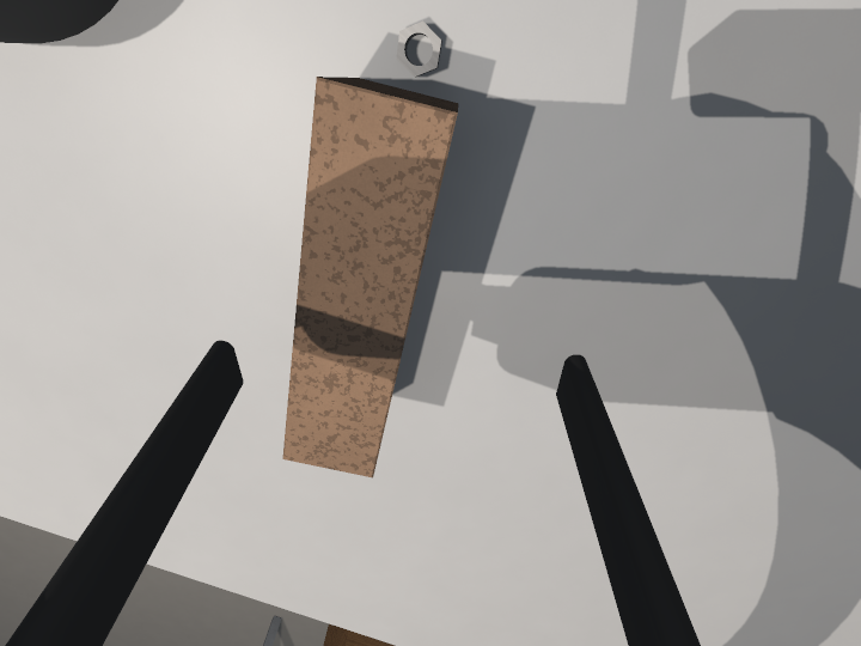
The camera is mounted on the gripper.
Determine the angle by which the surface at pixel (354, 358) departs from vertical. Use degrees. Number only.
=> 90
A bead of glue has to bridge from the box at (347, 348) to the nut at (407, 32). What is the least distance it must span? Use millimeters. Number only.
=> 5
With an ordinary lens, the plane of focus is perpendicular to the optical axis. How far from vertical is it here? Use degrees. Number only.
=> 61
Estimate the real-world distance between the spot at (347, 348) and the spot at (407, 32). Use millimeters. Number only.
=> 121
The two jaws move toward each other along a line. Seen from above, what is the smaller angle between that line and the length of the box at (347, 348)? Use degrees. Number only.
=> 79
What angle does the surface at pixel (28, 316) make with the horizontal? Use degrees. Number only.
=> 0
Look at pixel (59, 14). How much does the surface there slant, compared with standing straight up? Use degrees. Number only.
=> 1
